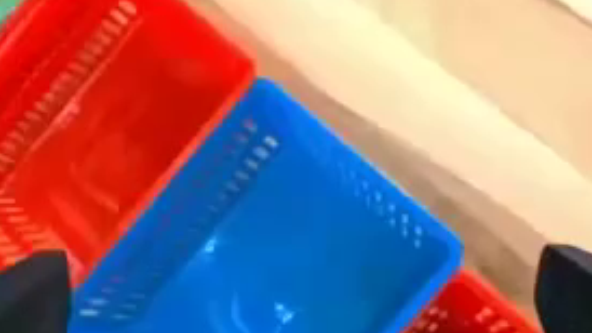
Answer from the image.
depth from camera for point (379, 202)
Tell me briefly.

Depth: 30.4 centimetres.

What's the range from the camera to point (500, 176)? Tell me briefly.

That's 31.3 centimetres.

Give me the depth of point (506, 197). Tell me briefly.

The camera is 31.1 centimetres from point (506, 197).

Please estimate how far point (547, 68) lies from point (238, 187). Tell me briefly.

~14.8 centimetres

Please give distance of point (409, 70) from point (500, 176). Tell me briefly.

About 6.4 centimetres.

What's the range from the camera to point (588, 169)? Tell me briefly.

30.3 centimetres from the camera.

